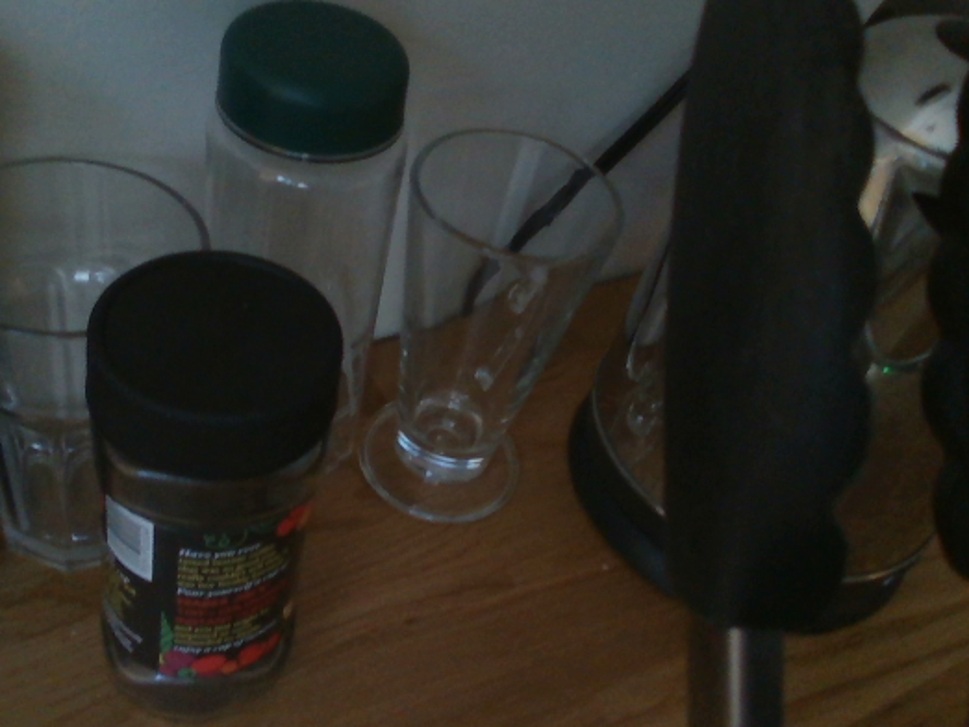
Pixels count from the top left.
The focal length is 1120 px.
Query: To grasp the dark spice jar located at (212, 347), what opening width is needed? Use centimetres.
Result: 5.5
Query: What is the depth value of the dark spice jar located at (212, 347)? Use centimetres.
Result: 28.8
